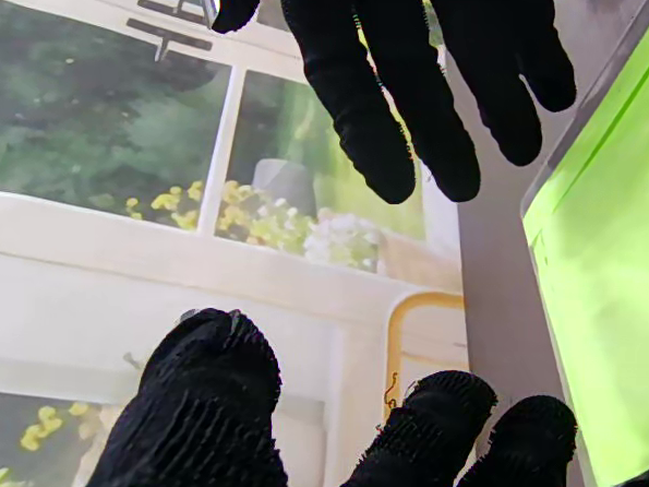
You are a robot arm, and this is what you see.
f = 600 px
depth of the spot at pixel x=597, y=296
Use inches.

7.3 in

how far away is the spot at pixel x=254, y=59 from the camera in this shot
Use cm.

57.3 cm

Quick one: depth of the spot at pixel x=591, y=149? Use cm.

19.9 cm

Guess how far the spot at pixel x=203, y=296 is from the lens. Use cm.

40.3 cm

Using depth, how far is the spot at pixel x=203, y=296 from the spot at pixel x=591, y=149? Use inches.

10.8 in

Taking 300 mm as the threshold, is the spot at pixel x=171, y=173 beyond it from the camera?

yes

